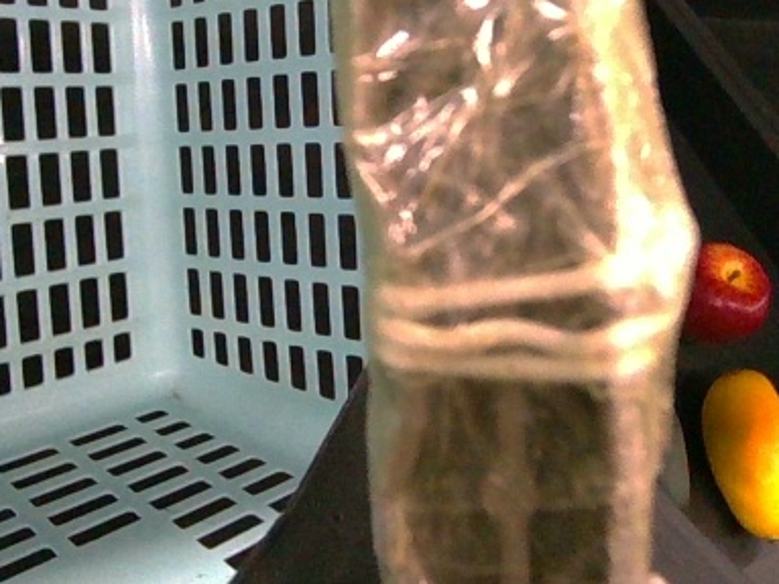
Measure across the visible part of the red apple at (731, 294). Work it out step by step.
Physical size ≈ 8.0 cm
Edges: (721, 342), (741, 249)
Size in the image = sqrt((741 - 721)^2 + (342 - 249)^2) = 95 px
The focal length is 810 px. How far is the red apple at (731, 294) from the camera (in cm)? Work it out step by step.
Distance = focal length * physical size / size in the image = 810 * 8.0 / 95 = 68.2 cm
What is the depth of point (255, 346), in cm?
31.9
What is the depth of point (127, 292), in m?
0.345
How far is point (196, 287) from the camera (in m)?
0.348
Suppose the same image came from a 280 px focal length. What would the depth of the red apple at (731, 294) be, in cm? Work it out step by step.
Distance = focal length * physical size / size in the image = 280 * 8.0 / 95 = 23.6 cm
